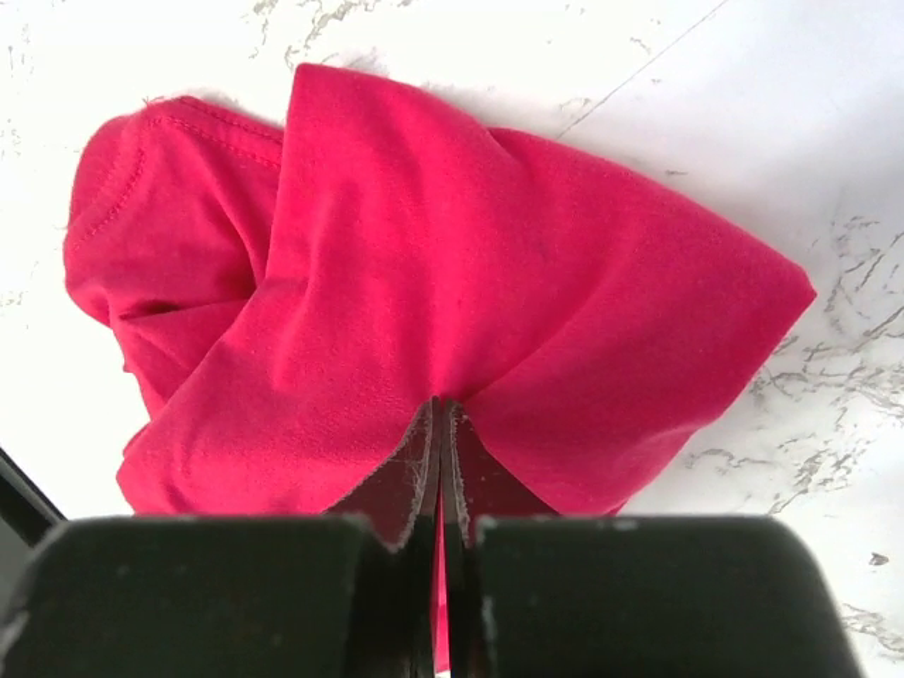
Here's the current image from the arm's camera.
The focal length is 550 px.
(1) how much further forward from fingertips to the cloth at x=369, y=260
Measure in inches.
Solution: about 1.5 inches
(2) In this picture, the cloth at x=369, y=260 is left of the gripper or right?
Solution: left
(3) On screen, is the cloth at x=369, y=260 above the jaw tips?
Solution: yes
